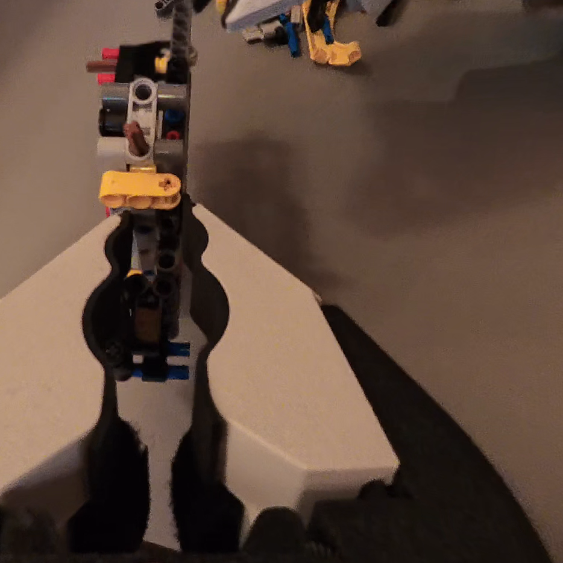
(1) What's the length of the vector from point (143, 88) to point (158, 235) in centimetres? Format: JSON
Solution: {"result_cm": 4.2}
(2) Is point (158, 235) or point (74, 47) the nearer one? Format: JSON
Solution: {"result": "point (158, 235)"}
(3) Can you tell how far point (349, 323) is from the camera in centimetres? Format: JSON
Solution: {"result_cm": 9.8}
(4) Please report the distance between the lens and point (143, 88). Use centimetres. Format: JSON
Solution: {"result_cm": 12.9}
